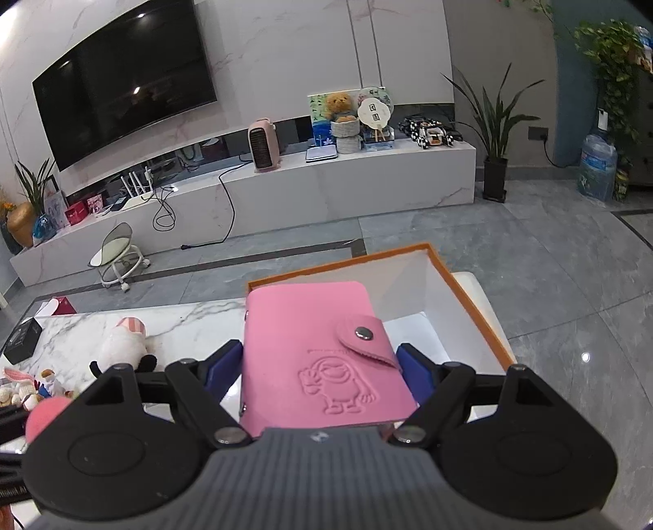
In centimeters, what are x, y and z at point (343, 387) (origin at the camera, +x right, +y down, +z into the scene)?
(0.9, 4.5, 11.6)

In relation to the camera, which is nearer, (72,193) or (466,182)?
(466,182)

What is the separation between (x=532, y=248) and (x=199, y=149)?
1.727 metres

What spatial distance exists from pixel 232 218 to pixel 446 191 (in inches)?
41.92

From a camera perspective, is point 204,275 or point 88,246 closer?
point 204,275

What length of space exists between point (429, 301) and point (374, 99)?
127.9cm

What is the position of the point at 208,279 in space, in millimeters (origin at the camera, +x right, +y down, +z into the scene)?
(-497, 21, 1291)

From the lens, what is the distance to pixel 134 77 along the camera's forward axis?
1096mm

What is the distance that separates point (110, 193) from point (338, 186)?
1.474 m

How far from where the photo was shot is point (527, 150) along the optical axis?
146.0 centimetres

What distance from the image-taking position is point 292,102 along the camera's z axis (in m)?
1.354

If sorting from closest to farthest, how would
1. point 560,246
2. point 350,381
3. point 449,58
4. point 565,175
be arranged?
point 350,381 → point 560,246 → point 449,58 → point 565,175

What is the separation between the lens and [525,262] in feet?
3.331

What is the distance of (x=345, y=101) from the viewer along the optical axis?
127.8 centimetres

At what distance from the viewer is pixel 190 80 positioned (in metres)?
1.156

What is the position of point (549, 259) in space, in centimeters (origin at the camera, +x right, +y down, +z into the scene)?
(93.5, -6.0, 99.4)

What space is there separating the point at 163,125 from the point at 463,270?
1641 mm

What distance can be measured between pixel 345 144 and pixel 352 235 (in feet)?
1.435

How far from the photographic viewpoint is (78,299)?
1378 millimetres

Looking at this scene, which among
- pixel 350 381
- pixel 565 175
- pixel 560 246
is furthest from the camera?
pixel 565 175

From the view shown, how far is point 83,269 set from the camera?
162.9 centimetres

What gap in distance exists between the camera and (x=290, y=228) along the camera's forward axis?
1.500 m

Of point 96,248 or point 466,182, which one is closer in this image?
point 466,182
